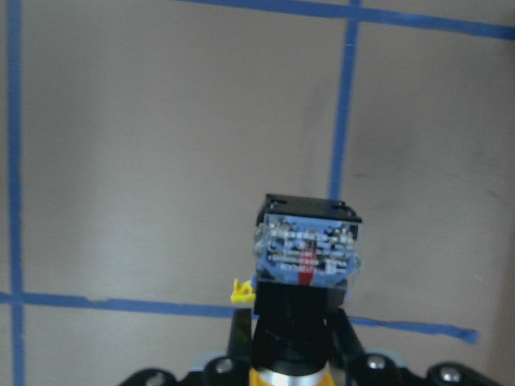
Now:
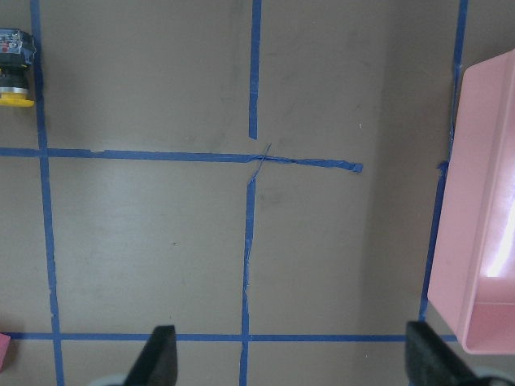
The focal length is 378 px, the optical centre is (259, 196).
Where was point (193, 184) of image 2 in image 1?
hidden
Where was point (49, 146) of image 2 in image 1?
[25, 289]
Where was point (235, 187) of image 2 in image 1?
hidden
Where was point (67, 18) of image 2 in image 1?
[67, 112]
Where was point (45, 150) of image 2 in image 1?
[20, 294]
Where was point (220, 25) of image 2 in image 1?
[290, 133]
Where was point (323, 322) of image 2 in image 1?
out of view
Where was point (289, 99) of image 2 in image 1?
[380, 239]
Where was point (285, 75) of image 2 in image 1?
[378, 205]
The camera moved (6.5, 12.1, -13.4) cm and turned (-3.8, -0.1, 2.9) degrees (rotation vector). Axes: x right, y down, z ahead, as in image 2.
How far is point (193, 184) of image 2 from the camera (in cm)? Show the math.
Match in image 1: hidden, so can't triangulate
Depth: about 45.3 cm
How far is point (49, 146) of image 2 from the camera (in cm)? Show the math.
Match in image 1: (25, 289)
Lens distortion: small
With the camera's turn undone = (25, 289) rotated by (3.8, 0.1, -2.9) degrees = (34, 274)
Shift in y = 274 - 146 = 128 px
Pixels from centre = 274 - 196 = 78 px
Depth = (focal length * move down - pixels from centre * move ahead) / shift = (378 * 12.1 - 78 * (-13.4)) / 128 = (4573.8 - (-1045.2)) / 128 = 5619 / 128 = 43.9 cm
